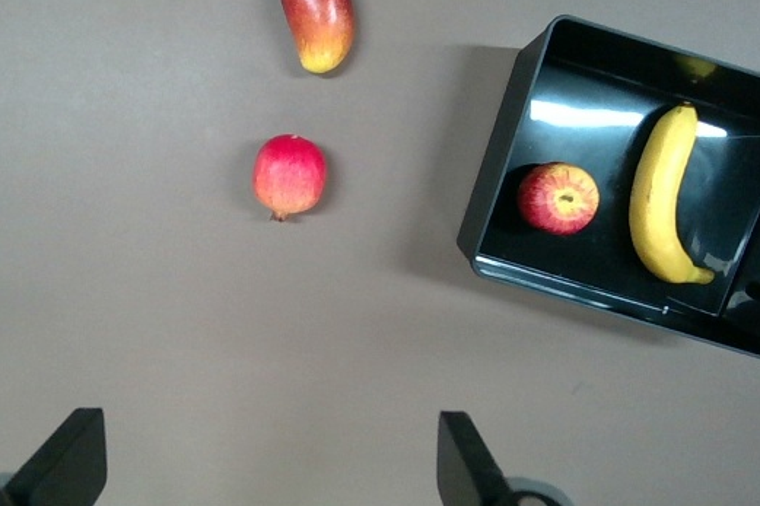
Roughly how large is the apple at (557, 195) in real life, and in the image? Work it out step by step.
Actual size ≈ 6.9 cm
Endpoints: (557, 164), (557, 235)
Size in pixels = 235 − 164 = 71 px
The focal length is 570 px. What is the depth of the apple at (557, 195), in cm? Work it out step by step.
Depth = focal length × actual size / size in pixels = 570 × 6.9 / 71 = 55.4 cm
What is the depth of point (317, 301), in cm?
62.9
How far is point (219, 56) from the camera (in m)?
0.597
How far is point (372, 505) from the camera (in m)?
0.661
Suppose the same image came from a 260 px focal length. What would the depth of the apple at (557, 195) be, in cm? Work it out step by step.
Depth = focal length × actual size / size in pixels = 260 × 6.9 / 71 = 25.3 cm
